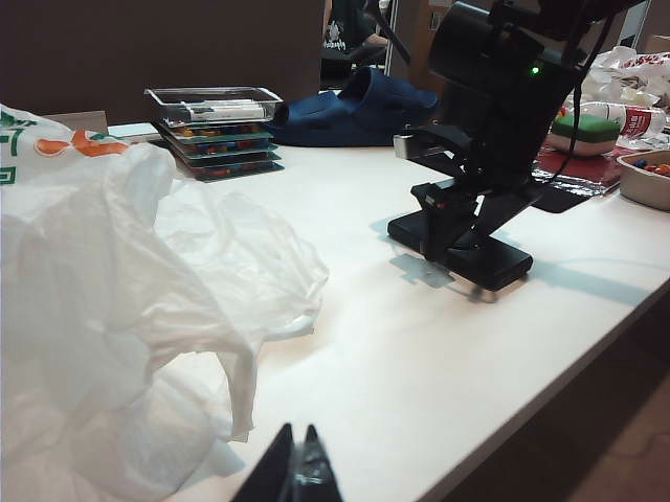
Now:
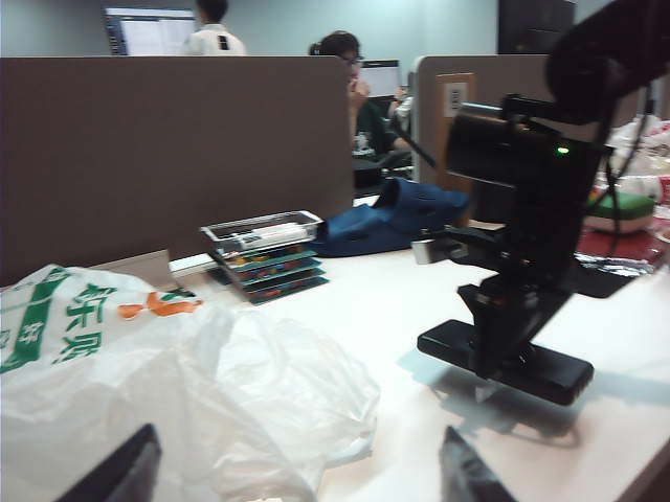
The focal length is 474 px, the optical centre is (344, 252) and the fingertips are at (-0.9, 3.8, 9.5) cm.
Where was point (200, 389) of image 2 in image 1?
[130, 231]
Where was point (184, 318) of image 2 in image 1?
[115, 158]
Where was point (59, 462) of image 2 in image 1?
out of view
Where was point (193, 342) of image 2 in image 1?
[124, 180]
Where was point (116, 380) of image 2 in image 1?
[31, 214]
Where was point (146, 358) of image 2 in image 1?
[67, 194]
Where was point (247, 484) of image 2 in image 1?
[180, 336]
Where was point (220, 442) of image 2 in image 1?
[151, 290]
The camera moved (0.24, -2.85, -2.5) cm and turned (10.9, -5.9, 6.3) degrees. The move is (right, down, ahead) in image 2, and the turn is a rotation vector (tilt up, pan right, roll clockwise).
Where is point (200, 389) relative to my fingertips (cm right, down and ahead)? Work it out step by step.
In image 1: (130, 231)
Lens distortion: small
Without the rotation = (130, 231) rotated by (-10.9, 5.9, -6.3) degrees = (188, 341)
Shift in y = 341 - 389 = -48 px
Pixels from centre = 341 - 252 = 89 px
Depth = (focal length * move down - pixels from centre * move ahead) / shift = (474 * (-2.85) - 89 * (-2.5)) / (-48) = (-1350.9 - (-222.5)) / (-48) = -1128.4 / (-48) = 23.5 cm
Right of the camera = (x - centre x) * depth / focal length = (200 - 344) * 23.5 / 474 = -7.1 cm
Down from the camera = (y - centre y) * depth / focal length = (389 - 252) * 23.5 / 474 = 6.8 cm
From the fingertips = (right, down, depth) - fingertips = (-7.1, 6.8, 23.5) - (-0.9, 3.8, 9.5) = (-6.2, 3.0, 14.0) cm
If I closed now, would that point be between the fingertips? no
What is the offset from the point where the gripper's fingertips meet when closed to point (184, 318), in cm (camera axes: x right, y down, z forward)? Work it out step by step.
In image 1: (115, 158)
Lens distortion: small
Without the rotation = (115, 158) rotated by (-10.9, 5.9, -6.3) degrees = (172, 273)
Shift in y = 273 - 318 = -45 px
Pixels from centre = 273 - 252 = 21 px
Depth = (focal length * move down - pixels from centre * move ahead) / shift = (474 * (-2.85) - 21 * (-2.5)) / (-45) = (-1350.9 - (-52.5)) / (-45) = -1298.4 / (-45) = 28.9 cm
Right of the camera = (x - centre x) * depth / focal length = (184 - 344) * 28.9 / 474 = -9.8 cm
Down from the camera = (y - centre y) * depth / focal length = (318 - 252) * 28.9 / 474 = 4.0 cm
From the fingertips = (right, down, depth) - fingertips = (-9.8, 4.0, 28.9) - (-0.9, 3.8, 9.5) = (-8.9, 0.2, 19.4) cm
If I closed now, would that point be between the fingertips? no
